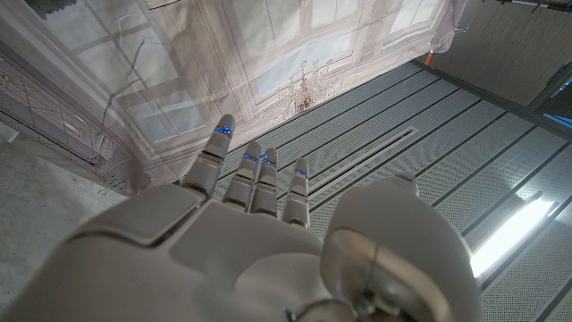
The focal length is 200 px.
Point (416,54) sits 35.3 in from the camera.
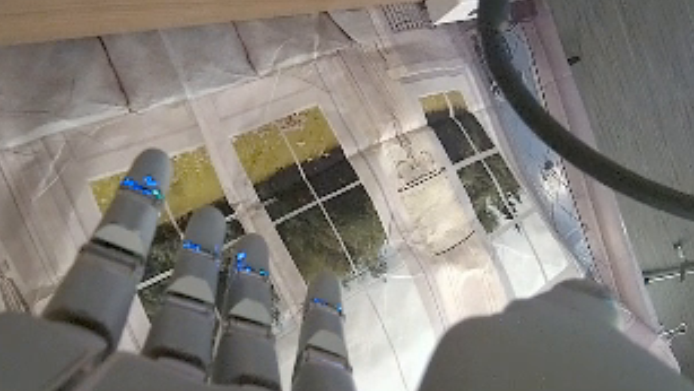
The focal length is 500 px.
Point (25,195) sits 21.5 in from the camera.
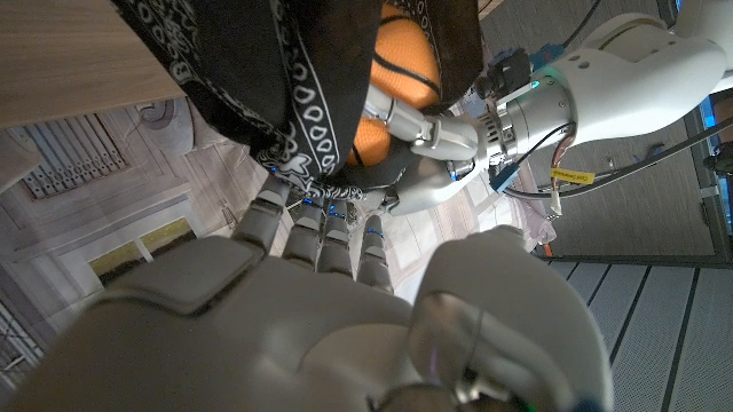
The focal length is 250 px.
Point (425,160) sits 9.7 in from the camera.
